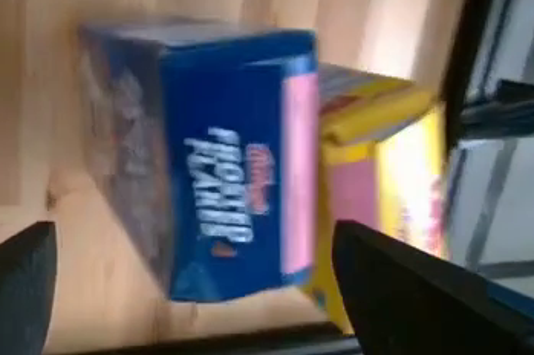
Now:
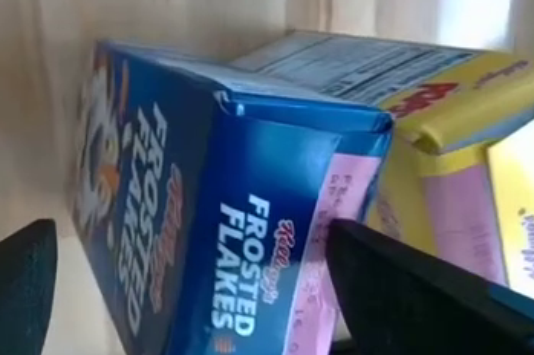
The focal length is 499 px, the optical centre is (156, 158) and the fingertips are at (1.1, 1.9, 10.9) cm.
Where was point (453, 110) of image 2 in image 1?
[353, 116]
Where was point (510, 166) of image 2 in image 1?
[390, 159]
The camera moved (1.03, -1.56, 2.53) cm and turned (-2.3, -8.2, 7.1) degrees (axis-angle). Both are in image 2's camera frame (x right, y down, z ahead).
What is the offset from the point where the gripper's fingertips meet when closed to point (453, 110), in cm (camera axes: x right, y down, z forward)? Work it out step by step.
In image 1: (353, 116)
Lens distortion: small
Without the rotation = (353, 116) rotated by (2.3, 8.2, -7.1) degrees = (434, 62)
Shift in y = 62 - 110 = -48 px
Pixels from centre = 62 - 158 = -96 px
Depth = (focal length * move down - pixels from centre * move ahead) / shift = (499 * (-1.56) - (-96) * 2.53) / (-48) = (-778.44 - (-242.88)) / (-48) = -535.56 / (-48) = 11.2 cm
Right of the camera = (x - centre x) * depth / focal length = (453 - 156) * 11.2 / 499 = 6.7 cm
Down from the camera = (y - centre y) * depth / focal length = (110 - 158) * 11.2 / 499 = -1.1 cm
From the fingertips = (right, down, depth) - fingertips = (6.7, -1.1, 11.2) - (1.1, 1.9, 10.9) = (5.6, -3.0, 0.3) cm
Between the fingers? no
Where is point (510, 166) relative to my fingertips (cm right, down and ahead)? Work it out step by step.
In image 1: (390, 159)
Lens distortion: small
Without the rotation = (390, 159) rotated by (2.3, 8.2, -7.1) degrees = (481, 102)
Shift in y = 102 - 166 = -64 px
Pixels from centre = 102 - 158 = -56 px
Depth = (focal length * move down - pixels from centre * move ahead) / shift = (499 * (-1.56) - (-56) * 2.53) / (-64) = (-778.44 - (-141.68)) / (-64) = -636.76 / (-64) = 9.9 cm
Right of the camera = (x - centre x) * depth / focal length = (510 - 156) * 9.9 / 499 = 7.0 cm
Down from the camera = (y - centre y) * depth / focal length = (166 - 158) * 9.9 / 499 = 0.2 cm
From the fingertips = (right, down, depth) - fingertips = (7.0, 0.2, 9.9) - (1.1, 1.9, 10.9) = (5.9, -1.7, -1.0) cm
Between the fingers? no
